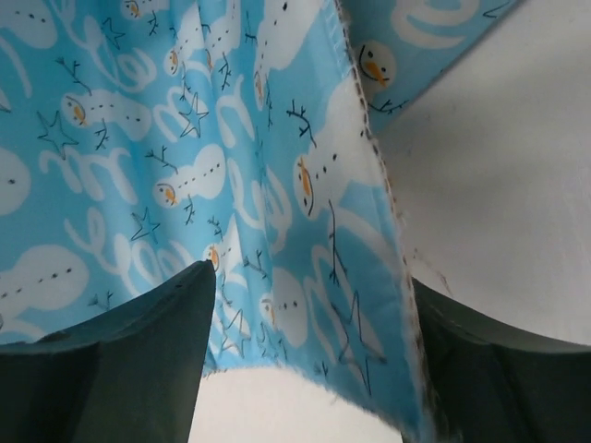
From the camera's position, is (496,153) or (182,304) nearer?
(182,304)

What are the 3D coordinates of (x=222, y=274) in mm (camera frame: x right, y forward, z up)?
(-48, 236, -32)

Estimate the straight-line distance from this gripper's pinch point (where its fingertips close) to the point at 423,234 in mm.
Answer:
82

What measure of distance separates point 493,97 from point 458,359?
138mm

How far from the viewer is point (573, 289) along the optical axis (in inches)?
5.95

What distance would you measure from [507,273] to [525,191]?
1.53 inches

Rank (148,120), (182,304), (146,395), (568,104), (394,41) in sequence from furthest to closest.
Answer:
(148,120), (394,41), (568,104), (182,304), (146,395)

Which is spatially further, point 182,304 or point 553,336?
point 553,336

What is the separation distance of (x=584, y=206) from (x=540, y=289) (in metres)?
0.040

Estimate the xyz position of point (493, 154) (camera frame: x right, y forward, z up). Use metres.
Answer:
(0.092, 0.165, 0.033)

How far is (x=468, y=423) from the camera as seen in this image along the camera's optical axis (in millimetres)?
69

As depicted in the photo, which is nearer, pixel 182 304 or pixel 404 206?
pixel 182 304

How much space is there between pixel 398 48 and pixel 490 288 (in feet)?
0.413

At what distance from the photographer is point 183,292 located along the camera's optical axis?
105 millimetres

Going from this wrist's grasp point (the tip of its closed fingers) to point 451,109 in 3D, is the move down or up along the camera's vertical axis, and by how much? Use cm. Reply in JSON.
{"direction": "up", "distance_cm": 7.5}

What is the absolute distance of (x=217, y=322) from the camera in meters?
0.249

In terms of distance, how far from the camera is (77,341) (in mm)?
66

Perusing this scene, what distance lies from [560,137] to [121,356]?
17.7 centimetres

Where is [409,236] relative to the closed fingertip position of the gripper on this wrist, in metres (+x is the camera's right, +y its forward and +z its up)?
(0.064, 0.046, 0.012)

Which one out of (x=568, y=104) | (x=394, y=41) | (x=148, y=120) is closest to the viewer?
(x=568, y=104)

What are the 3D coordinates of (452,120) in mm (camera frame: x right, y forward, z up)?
(77, 175, 52)

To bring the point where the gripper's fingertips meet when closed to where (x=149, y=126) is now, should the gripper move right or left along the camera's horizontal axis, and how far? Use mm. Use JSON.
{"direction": "left", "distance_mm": 93}

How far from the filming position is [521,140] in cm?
15.8

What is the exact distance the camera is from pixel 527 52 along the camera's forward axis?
0.152 metres

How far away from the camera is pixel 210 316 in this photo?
0.139 metres

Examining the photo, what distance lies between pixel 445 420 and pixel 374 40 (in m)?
0.171

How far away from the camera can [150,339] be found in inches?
3.26
